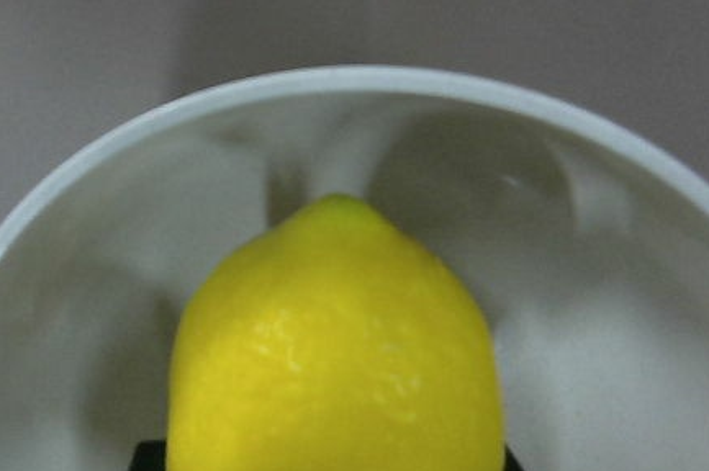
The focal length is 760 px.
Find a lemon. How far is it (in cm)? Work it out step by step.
Position in the image: (336, 448)
Endpoints: (171, 395), (498, 395)
Span in the image = 498 - 171 = 327 px
Physical span ≈ 5.8 cm
Depth = focal length · physical span / span in the image = 760 · 5.8 / 327 = 13.5 cm
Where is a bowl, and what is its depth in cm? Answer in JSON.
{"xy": [624, 285], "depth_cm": 16.3}
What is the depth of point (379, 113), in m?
0.17
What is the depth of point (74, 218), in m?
0.14
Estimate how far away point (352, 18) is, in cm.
17.1
